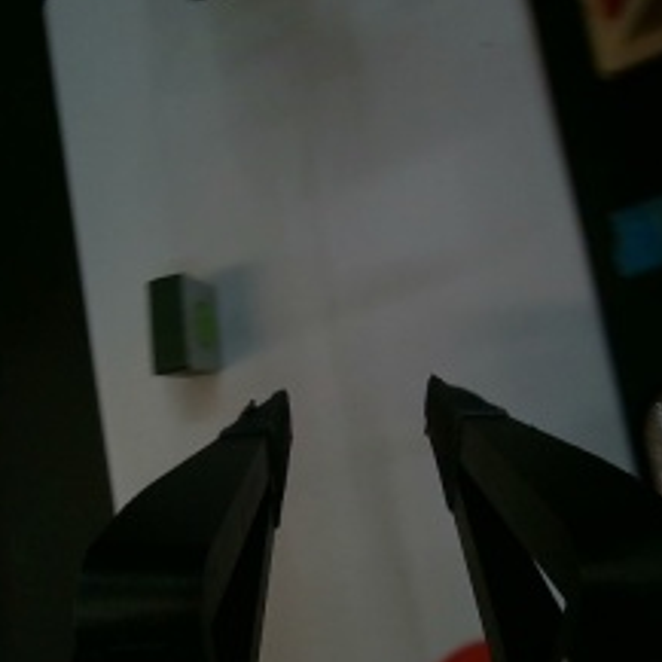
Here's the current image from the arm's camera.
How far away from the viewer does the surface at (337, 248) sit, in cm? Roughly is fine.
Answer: Looks like 26 centimetres.
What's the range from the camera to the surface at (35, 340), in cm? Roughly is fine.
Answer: 30 centimetres.
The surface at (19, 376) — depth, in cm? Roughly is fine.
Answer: Its depth is about 30 centimetres.
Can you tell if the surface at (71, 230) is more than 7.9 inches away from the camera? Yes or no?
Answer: yes
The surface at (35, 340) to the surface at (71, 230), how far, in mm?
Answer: ~57 millimetres
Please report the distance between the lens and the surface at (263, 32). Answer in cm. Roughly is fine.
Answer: Roughly 28 centimetres from the viewpoint.
